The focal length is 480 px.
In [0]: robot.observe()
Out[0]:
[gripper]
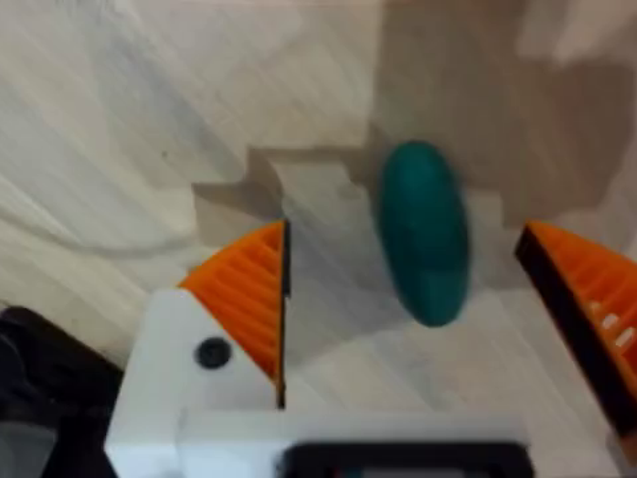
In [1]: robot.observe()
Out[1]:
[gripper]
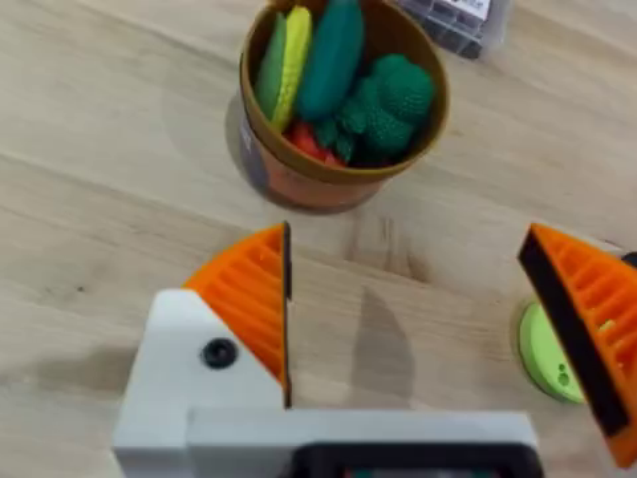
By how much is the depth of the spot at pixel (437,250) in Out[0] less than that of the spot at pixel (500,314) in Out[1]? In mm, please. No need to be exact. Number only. 259
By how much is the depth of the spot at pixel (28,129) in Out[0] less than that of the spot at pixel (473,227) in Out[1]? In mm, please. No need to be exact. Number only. 238
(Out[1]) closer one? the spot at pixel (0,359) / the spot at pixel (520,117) spot at pixel (0,359)
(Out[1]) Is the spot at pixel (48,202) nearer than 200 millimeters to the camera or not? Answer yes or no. No
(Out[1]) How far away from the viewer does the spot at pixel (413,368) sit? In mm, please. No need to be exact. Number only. 432
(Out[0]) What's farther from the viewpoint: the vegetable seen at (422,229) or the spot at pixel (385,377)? spot at pixel (385,377)
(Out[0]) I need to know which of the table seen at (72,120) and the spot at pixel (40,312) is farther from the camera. spot at pixel (40,312)
